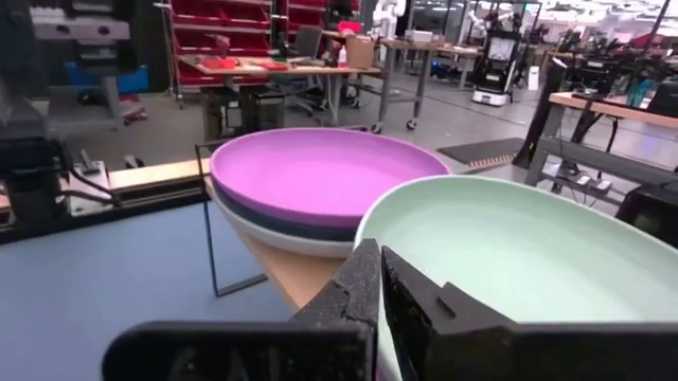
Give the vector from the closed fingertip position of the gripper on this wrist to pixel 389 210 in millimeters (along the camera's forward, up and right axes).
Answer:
(83, 8, 17)

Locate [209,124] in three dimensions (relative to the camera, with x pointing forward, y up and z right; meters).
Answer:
(3.000, 0.594, -1.155)

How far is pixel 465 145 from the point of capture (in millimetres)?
3526

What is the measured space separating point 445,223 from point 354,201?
8.6 cm

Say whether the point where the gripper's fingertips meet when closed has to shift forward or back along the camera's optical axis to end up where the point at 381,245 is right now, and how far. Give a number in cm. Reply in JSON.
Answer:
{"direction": "forward", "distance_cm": 7.7}

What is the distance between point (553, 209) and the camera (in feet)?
0.712

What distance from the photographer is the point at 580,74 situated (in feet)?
7.634

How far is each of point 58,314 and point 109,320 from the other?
5.1 centimetres

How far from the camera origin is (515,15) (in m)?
4.454

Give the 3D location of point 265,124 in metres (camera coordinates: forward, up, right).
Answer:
(3.034, 0.599, -0.668)

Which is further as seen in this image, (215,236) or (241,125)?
(241,125)

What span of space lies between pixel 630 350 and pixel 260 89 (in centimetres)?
318.7

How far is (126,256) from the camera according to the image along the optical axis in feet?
1.412

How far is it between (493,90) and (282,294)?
5.209 metres

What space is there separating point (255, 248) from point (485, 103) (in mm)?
5306

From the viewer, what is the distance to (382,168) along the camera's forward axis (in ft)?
1.074

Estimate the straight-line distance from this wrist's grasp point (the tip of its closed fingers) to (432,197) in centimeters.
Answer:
11.7

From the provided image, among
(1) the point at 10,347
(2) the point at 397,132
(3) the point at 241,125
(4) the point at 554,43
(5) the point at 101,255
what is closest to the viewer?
(1) the point at 10,347

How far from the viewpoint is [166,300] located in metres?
0.376

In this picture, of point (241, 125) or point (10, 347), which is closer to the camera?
point (10, 347)

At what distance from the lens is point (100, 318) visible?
0.346 m

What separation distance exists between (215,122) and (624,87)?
2.905 m

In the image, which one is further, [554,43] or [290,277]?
[554,43]

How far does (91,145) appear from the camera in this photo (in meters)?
2.752

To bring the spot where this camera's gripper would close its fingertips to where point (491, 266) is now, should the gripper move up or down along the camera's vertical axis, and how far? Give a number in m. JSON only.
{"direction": "down", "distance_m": 0.027}

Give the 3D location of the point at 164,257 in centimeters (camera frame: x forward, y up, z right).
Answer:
(43.6, -8.4, -22.5)

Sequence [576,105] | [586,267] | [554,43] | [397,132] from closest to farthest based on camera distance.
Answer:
[586,267] → [576,105] → [397,132] → [554,43]
